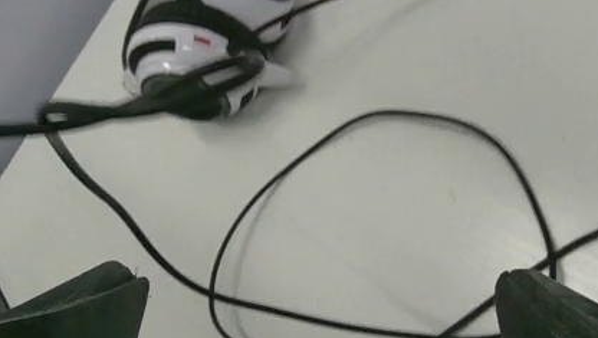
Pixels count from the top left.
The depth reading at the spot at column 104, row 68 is 66.2 cm.
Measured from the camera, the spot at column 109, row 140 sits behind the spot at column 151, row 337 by 14.1 cm.
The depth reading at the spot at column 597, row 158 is 31.1 cm.
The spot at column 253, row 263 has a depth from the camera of 42.9 cm.
